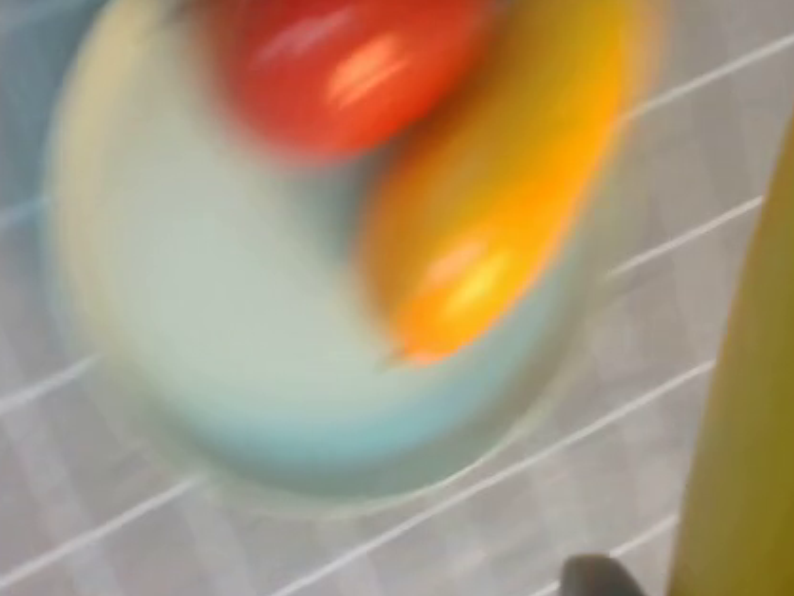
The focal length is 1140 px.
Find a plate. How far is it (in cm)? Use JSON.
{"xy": [204, 251], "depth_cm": 36.2}
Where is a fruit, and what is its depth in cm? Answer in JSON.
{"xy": [483, 194], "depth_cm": 33.5}
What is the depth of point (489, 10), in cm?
34.5
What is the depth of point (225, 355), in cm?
37.3
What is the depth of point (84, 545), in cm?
36.5
